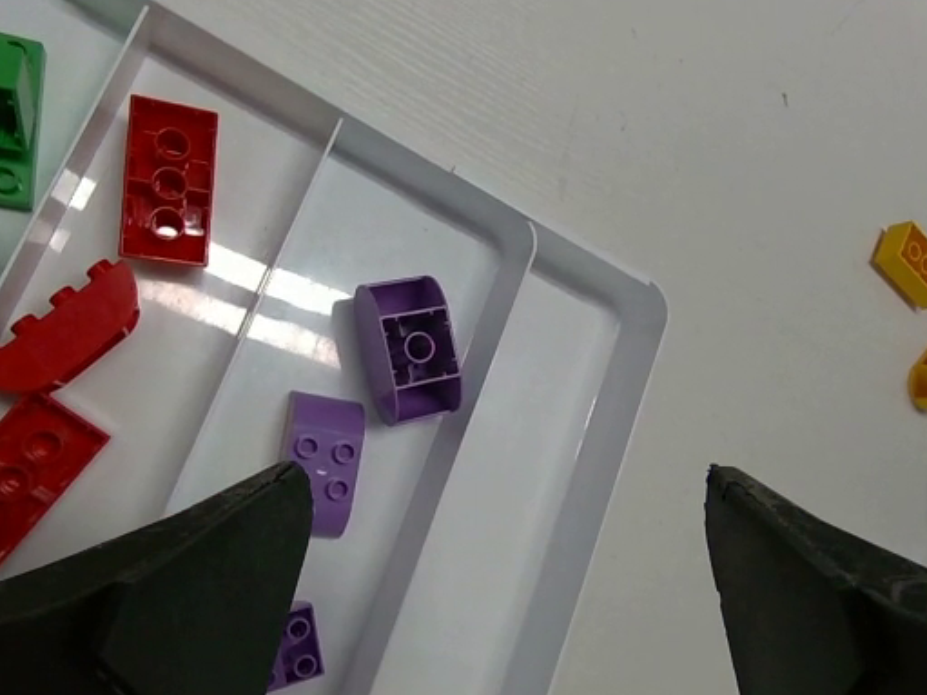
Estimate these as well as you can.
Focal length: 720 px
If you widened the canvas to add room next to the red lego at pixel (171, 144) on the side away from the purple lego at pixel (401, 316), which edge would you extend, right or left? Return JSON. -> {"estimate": "left"}
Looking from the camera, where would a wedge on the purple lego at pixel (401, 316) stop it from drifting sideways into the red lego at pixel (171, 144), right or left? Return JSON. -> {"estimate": "left"}
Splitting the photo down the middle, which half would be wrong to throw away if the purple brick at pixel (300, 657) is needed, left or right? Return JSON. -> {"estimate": "left"}
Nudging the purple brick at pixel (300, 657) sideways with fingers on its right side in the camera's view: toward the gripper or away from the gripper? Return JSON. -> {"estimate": "away from the gripper"}
